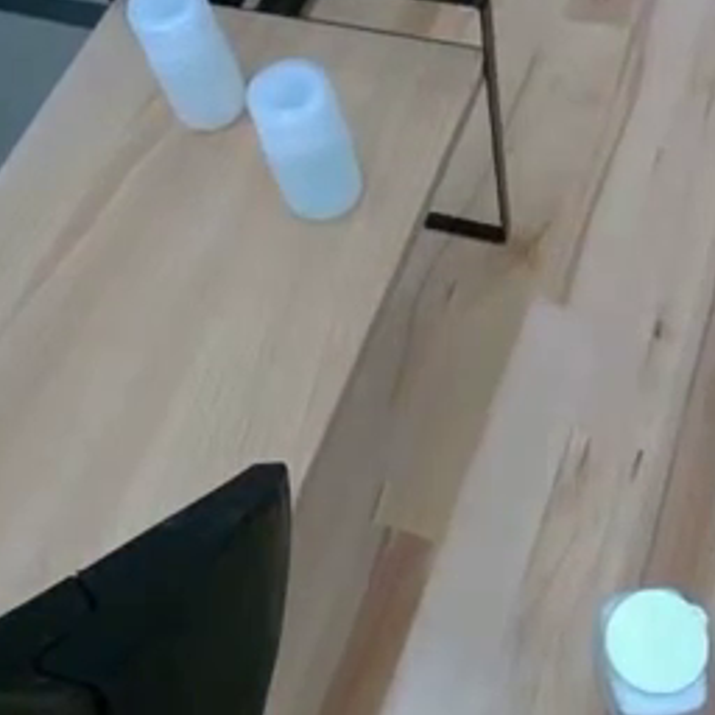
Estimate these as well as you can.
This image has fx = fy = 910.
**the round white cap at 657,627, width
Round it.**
4 centimetres or so.

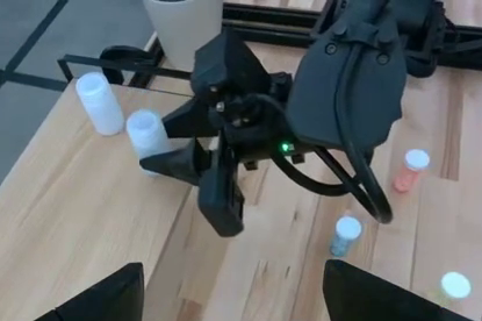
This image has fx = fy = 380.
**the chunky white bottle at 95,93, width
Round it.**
3 centimetres or so.

